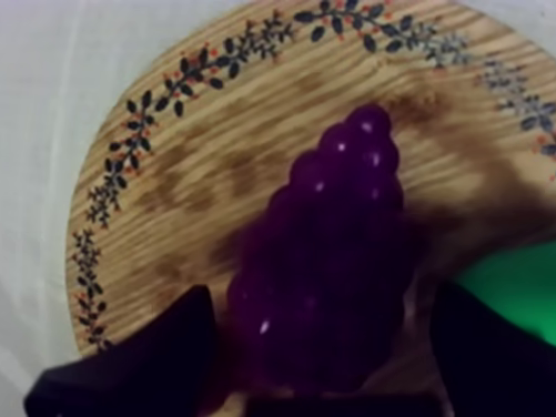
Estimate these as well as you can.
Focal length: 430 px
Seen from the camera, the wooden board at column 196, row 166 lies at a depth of 8.5 inches.
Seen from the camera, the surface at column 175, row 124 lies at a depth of 8.4 inches.
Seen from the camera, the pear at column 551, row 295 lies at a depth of 4.6 inches.
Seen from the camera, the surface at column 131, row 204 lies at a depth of 8.9 inches.
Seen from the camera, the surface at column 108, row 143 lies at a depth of 8.9 inches.
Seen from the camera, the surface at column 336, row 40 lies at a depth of 7.2 inches.
